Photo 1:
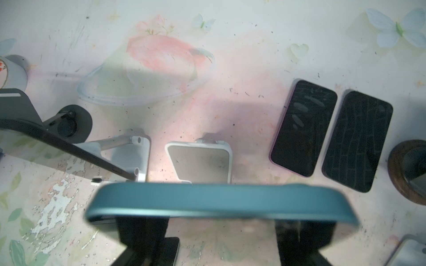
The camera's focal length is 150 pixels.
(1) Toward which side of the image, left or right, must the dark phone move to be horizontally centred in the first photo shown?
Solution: left
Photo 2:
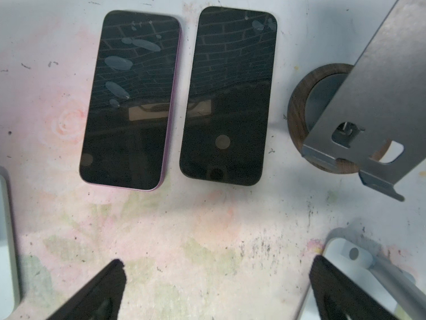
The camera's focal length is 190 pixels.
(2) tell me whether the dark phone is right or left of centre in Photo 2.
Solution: left
